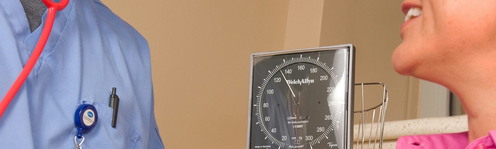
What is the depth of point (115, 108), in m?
0.848
